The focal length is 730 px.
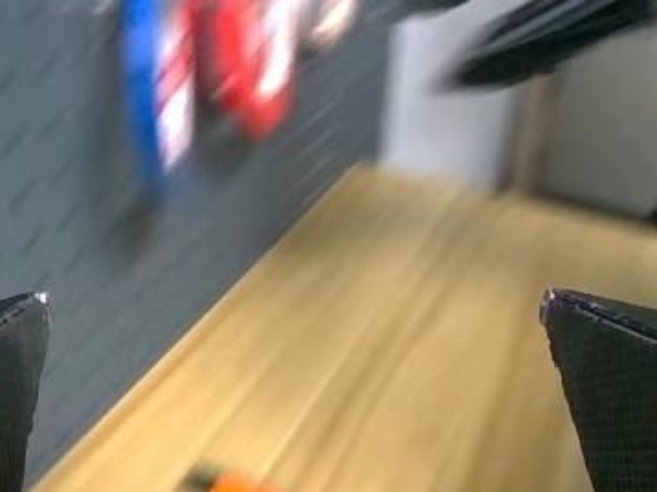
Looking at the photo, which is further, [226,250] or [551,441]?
[226,250]

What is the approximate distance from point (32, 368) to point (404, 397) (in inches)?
13.87

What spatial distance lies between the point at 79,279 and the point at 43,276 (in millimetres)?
27

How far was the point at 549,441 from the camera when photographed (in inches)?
16.10

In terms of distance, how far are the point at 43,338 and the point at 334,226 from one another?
1.567 feet

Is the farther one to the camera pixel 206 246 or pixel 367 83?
pixel 367 83

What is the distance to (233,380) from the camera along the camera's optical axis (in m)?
0.427

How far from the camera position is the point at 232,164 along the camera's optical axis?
17.62 inches

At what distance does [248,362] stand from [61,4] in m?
0.241

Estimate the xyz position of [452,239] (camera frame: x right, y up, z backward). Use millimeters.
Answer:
(93, 4, -572)

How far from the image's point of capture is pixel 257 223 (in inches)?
19.96

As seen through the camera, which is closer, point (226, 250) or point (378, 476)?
point (378, 476)

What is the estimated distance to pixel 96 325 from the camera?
14.34 inches

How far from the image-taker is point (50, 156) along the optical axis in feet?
0.969

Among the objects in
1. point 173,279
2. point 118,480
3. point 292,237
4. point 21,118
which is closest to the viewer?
point 21,118

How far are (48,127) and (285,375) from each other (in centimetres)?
21.2

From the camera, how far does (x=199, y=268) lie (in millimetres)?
448

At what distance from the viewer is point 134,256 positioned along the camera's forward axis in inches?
14.88

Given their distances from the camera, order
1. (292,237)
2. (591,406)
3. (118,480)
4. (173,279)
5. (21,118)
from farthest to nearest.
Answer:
(292,237) > (173,279) > (118,480) > (21,118) > (591,406)

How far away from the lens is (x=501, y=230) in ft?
1.931

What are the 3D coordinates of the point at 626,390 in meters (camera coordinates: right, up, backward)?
(0.034, -0.017, -0.089)

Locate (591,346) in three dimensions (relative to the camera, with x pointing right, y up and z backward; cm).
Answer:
(3.3, -1.3, -9.8)

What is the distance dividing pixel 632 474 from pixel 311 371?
14.09 inches
